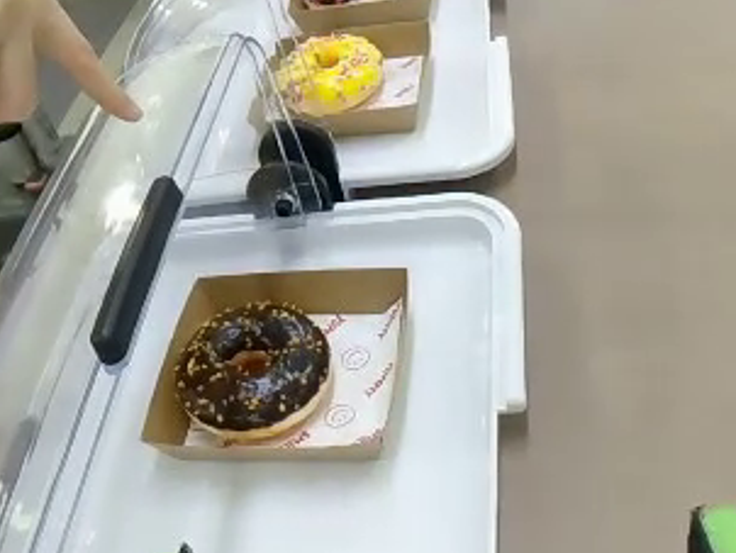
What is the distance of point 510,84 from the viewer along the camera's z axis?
2.209 feet

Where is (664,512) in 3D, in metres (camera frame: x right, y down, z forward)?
(0.153, 0.122, 0.429)

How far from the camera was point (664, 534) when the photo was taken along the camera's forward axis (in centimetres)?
42.1

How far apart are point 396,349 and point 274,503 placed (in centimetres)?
11.9

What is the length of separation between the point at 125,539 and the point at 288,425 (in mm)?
115

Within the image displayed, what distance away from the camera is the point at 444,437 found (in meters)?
0.480

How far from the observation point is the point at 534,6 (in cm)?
80.8

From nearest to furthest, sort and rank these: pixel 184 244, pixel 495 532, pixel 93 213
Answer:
pixel 93 213
pixel 495 532
pixel 184 244

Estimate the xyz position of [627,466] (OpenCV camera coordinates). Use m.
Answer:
(0.139, 0.102, 0.453)

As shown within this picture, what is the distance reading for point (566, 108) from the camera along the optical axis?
2.249ft

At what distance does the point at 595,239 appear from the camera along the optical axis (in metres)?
0.578

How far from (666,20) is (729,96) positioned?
0.130 m

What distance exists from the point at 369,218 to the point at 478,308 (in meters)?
0.106

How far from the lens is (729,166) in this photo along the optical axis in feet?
1.980

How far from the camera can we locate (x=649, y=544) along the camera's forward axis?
1.374 ft

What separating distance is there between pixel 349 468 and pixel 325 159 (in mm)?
228

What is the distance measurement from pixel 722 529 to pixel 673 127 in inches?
22.61

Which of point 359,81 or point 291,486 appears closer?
point 291,486

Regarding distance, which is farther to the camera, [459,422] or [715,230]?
[715,230]

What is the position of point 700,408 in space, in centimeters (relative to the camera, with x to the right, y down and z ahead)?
(18.7, 7.3, 46.9)

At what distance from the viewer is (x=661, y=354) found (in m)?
0.500

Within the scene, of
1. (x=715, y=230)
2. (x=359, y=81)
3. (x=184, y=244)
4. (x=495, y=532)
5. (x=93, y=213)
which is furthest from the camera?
(x=359, y=81)

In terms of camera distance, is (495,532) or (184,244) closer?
(495,532)
